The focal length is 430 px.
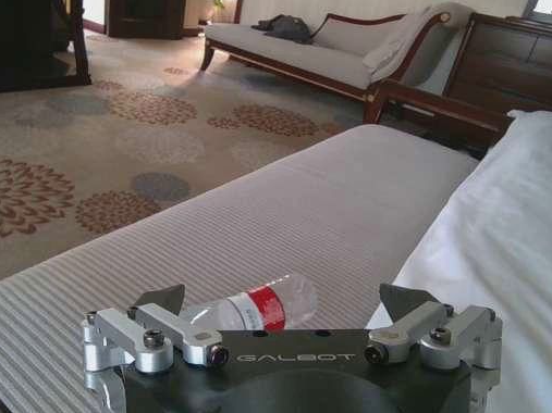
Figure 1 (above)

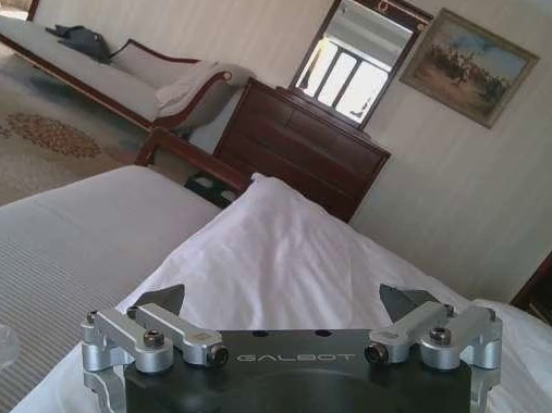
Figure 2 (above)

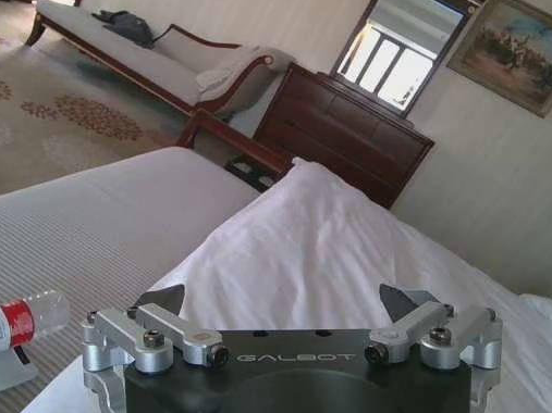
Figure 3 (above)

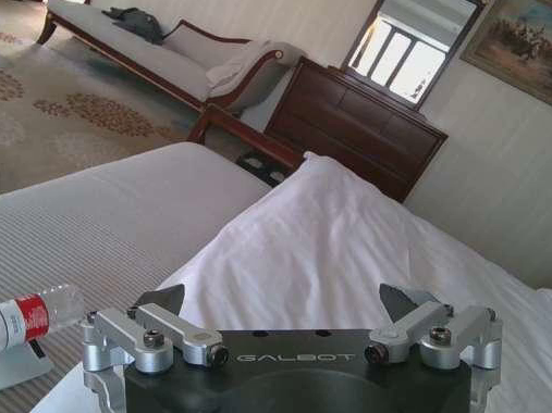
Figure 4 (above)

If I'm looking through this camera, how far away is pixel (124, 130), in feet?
Approximately 8.6 ft.
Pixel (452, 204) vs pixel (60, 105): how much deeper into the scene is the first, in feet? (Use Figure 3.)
Estimated 3.2 ft.
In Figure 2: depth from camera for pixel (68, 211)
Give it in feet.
Looks like 3.7 ft.
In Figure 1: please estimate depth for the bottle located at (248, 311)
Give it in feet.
It's about 1.6 ft away.
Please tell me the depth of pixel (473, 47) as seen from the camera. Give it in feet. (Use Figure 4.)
The camera is 10.5 ft from pixel (473, 47).
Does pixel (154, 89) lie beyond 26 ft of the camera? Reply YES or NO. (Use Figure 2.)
NO
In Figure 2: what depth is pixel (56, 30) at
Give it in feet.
Its depth is about 11.2 ft.
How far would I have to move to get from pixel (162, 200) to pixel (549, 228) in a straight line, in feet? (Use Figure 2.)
The distance is about 10.8 ft.
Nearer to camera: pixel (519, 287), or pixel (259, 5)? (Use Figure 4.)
Should be pixel (519, 287).
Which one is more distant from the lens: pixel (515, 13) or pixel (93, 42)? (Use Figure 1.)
Pixel (93, 42) is the more distant one.
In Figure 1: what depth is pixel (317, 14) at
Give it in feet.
Roughly 12.0 ft from the viewpoint.
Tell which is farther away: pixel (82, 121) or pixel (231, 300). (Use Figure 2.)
Pixel (82, 121) is further away.
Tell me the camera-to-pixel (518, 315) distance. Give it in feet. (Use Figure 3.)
4.6 ft or so.
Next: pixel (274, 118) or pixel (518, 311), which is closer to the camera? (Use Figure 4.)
I'd say pixel (518, 311).
